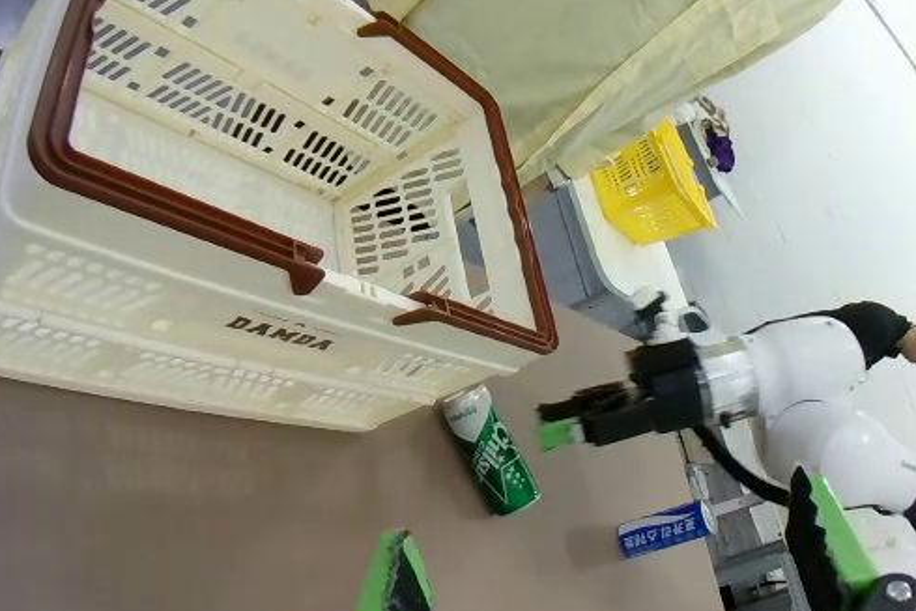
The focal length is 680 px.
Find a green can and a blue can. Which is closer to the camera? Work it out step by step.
Green can: at (507, 483), depth ~ 67.1 cm
Blue can: at (685, 524), depth ~ 86.9 cm
Depths: 67.1 < 86.9
Closer: green can
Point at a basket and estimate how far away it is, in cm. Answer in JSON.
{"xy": [219, 169], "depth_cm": 53.4}
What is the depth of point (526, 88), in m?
0.834
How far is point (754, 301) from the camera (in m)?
4.283
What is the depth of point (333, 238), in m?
0.639
